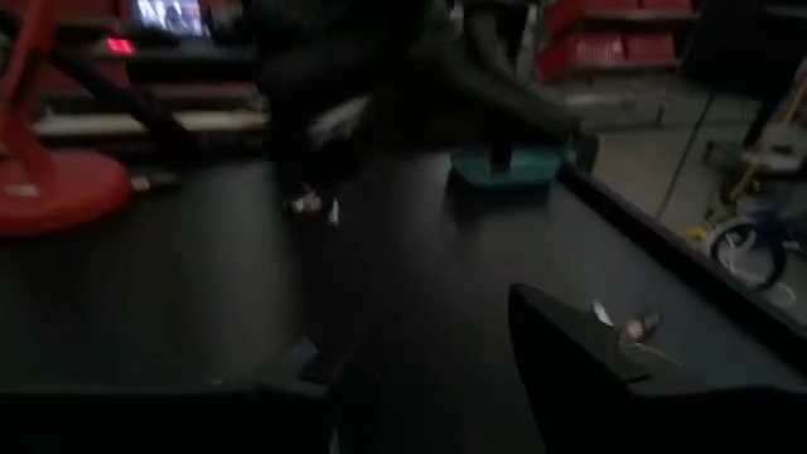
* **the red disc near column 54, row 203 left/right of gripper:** left
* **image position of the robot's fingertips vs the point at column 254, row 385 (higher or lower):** higher
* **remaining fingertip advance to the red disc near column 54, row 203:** 11 in
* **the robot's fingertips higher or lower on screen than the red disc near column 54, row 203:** lower
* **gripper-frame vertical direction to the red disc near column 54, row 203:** down
